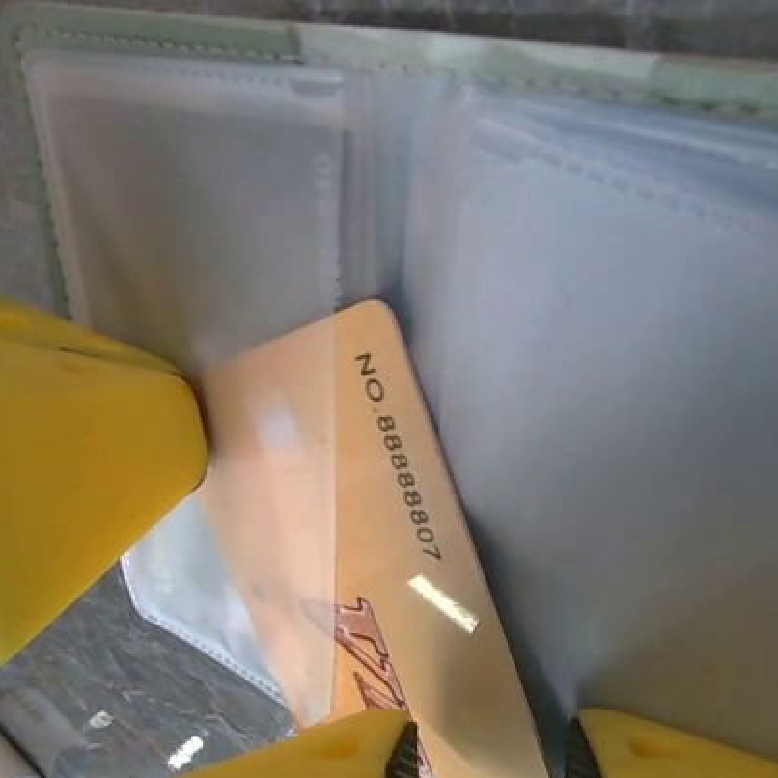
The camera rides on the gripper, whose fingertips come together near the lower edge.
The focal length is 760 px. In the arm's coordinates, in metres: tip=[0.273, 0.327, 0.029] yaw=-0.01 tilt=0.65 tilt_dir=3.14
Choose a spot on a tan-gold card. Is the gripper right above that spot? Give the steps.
Tan-gold card: pixel (373, 522)
Spot straight below the gripper: (507, 728)
Gap right in the picture ~ -0.022 m
Gap up in the picture ~ 0.023 m
Picture right, in the arm's axes = (cos(yaw), sin(yaw)) = (cos(-0.01), sin(-0.01)) = (1.000, -0.010)
Picture up, in the arm's axes = (-sin(yaw), cos(yaw)) = (0.010, 1.000)
Move = gap right * picture right + gap up * picture up = -0.022 * (1.000, -0.010) + 0.023 * (0.010, 1.000) = (-0.022, 0.023) m
Target = tip + move = (0.273, 0.327) + (-0.022, 0.023) = (0.251, 0.350) m
Distance to move = sqrt((-0.022)**2 + 0.023**2) = 0.032 m
Lined up (within 0.02 m)? 0.032 >= 0.02, so no
